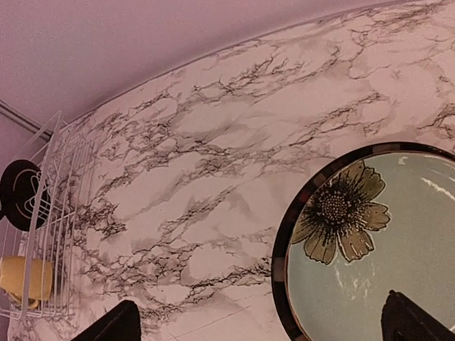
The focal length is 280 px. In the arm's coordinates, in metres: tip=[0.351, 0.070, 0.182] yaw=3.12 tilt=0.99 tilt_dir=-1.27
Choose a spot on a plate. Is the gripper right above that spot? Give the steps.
Plate: pixel (397, 216)
Going straight down, the gripper lands at: (336, 308)
Gap right in the picture ≈ 0.063 m
Gap up in the picture ≈ 0.074 m
Picture right, in the arm's axes = (cos(yaw), sin(yaw)) = (cos(3.12), sin(3.12)) = (-1.000, 0.022)
Picture up, in the arm's axes = (-sin(yaw), cos(yaw)) = (-0.022, -1.000)
Move = gap right * picture right + gap up * picture up = 0.063 * (-1.000, 0.022) + 0.074 * (-0.022, -1.000) = (-0.065, -0.073) m
Goal = tip + move = (0.351, 0.070) + (-0.065, -0.073) = (0.286, -0.003) m
Length of the move = sqrt((-0.065)^2 + (-0.073)^2) = 0.098 m
Lined up (within 0.02 m)? 0.098 >= 0.02, so no
